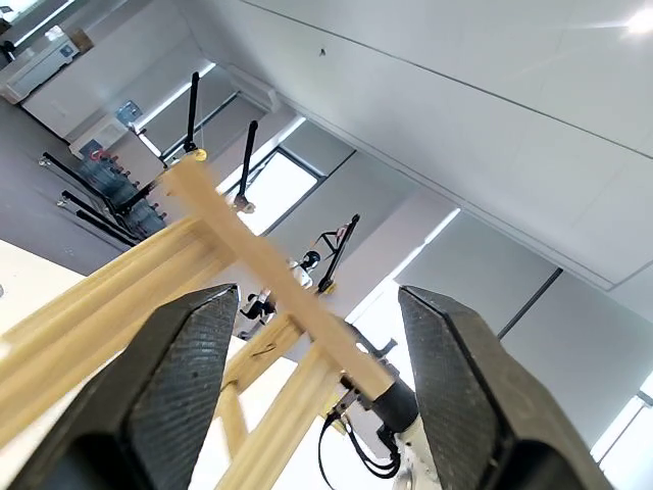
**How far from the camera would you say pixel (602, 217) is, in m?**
1.878 m

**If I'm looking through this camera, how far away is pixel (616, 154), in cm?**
156.6 cm

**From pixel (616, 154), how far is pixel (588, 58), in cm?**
51.0 cm

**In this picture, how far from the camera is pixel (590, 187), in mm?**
1791 mm

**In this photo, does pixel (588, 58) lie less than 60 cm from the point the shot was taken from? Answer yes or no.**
No

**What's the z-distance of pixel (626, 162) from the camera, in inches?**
61.2 in

